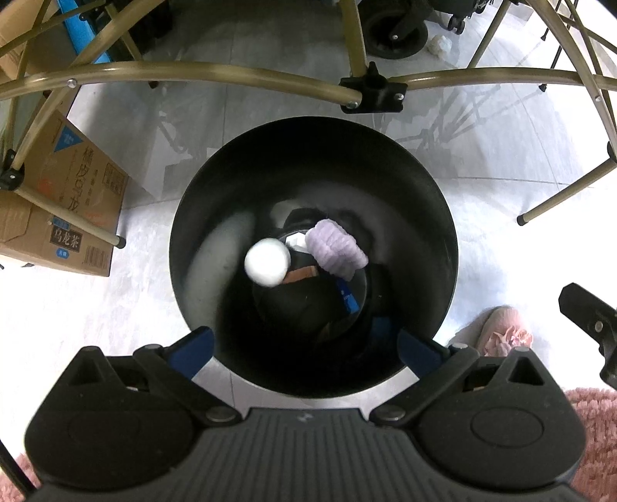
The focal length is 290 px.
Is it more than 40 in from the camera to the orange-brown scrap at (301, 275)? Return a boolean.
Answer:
false
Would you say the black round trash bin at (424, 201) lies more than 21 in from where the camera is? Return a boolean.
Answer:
false
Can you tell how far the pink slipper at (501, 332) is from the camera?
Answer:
15.2 in
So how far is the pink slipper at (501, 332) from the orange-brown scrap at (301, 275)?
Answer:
13.6 in
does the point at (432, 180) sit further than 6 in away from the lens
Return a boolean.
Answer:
true
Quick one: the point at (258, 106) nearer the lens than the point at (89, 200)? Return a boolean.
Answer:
false
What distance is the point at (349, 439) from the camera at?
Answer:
2.0 in
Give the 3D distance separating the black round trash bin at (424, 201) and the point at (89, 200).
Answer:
20.1 in
